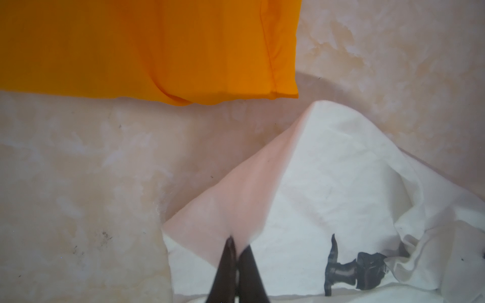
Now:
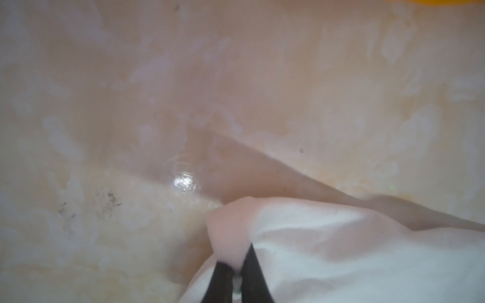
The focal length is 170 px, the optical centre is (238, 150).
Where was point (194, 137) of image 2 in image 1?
[146, 186]
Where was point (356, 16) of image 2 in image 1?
[213, 106]
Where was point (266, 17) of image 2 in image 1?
[167, 118]
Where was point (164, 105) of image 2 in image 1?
[125, 173]
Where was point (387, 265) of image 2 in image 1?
[295, 231]
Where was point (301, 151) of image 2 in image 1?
[212, 176]
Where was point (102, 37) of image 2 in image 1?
[83, 149]
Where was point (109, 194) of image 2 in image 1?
[103, 233]
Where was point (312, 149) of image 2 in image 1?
[217, 174]
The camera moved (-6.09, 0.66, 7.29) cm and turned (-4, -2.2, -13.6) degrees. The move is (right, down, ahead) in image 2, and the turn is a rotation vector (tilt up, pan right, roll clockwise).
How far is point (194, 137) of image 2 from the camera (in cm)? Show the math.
Match in image 1: (146, 186)
Lens distortion: small
Without the rotation = (146, 186) rotated by (4, 2.2, 13.6) degrees = (151, 152)
Shift in x = 151 - 194 = -43 px
Pixels from centre = 151 - 238 = -87 px
Depth = (focal length * move right - pixels from centre * move ahead) / shift = (170 * (-6.09) - (-87) * 7.29) / (-43) = (-1035.3 - (-634.23)) / (-43) = -401.07 / (-43) = 9.3 cm
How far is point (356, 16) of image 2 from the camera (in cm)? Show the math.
Match in image 1: (213, 106)
Lens distortion: small, but non-square pixels can throw off triangulation
Estimated depth: about 7.9 cm
